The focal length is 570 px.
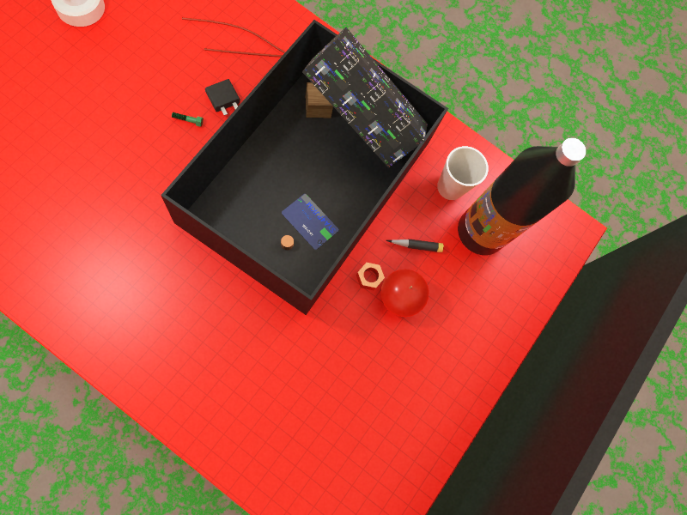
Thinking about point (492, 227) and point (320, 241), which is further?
point (320, 241)

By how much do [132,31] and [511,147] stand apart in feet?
4.766

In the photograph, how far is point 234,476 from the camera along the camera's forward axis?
834mm

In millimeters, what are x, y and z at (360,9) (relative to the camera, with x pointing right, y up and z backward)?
(63, 937, -2166)

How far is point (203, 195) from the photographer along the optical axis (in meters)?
0.942

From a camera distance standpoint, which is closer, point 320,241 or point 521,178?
point 521,178

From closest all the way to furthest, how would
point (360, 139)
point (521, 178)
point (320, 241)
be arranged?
point (521, 178)
point (320, 241)
point (360, 139)

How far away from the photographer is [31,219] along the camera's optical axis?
899 mm

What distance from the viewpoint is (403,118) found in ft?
2.861

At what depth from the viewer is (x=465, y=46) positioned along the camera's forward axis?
85.76 inches

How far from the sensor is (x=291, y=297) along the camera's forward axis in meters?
0.862

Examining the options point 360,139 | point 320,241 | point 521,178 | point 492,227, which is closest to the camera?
point 521,178

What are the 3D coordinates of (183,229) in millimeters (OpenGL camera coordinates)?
(-258, 45, -924)

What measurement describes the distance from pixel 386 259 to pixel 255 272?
22.4 centimetres

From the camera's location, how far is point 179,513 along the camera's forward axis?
162.2 centimetres

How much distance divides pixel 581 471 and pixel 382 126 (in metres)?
0.546

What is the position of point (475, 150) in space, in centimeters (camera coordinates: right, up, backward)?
(21.4, 17.3, -93.2)

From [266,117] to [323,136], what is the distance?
4.06 inches

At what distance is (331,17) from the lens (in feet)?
7.017

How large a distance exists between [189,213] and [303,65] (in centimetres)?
36.5

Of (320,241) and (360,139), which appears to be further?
(360,139)

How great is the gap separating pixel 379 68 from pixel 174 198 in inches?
14.79

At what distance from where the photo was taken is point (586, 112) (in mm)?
2165
